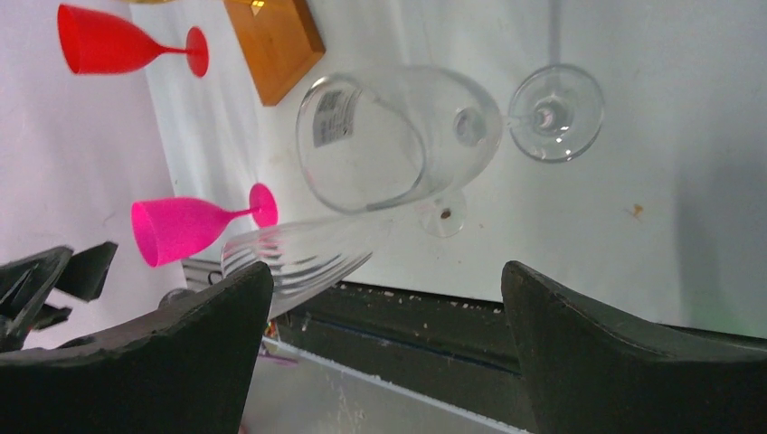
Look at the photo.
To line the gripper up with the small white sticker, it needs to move 0.7 inches left.
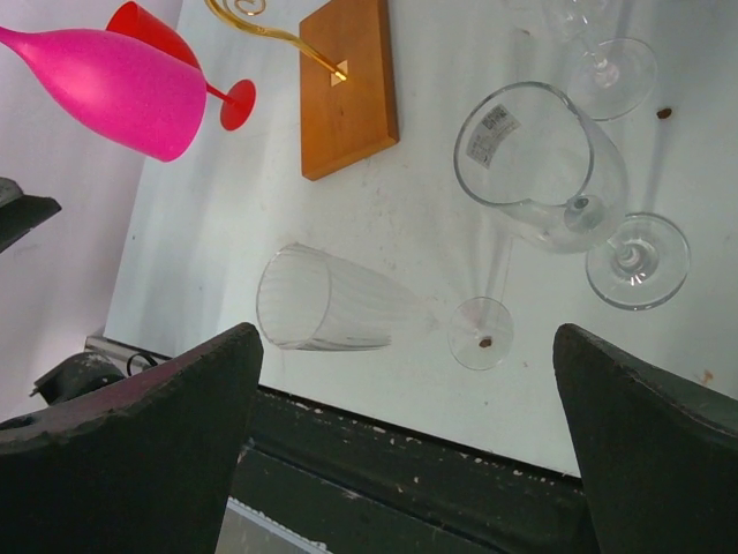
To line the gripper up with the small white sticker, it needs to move 1.4 inches right.
